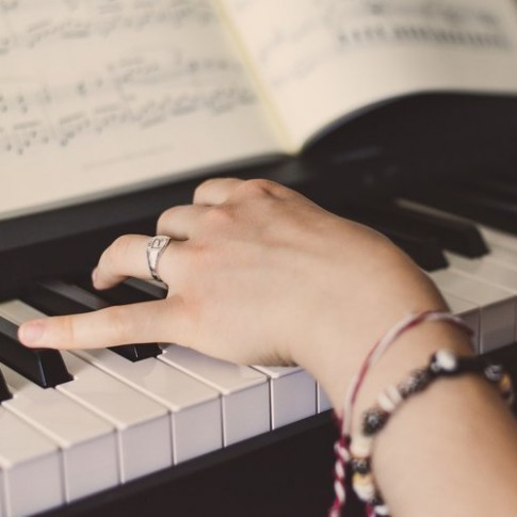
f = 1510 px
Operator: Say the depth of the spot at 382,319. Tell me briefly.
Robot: Estimated at 586 mm.
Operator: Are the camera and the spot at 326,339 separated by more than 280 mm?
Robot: yes
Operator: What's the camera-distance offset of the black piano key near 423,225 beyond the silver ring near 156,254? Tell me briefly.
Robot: Depth difference is 148 mm.
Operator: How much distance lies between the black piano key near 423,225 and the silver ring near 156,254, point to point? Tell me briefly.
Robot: Roughly 188 mm.
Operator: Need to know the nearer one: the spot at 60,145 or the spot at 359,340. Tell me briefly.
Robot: The spot at 359,340 is closest.
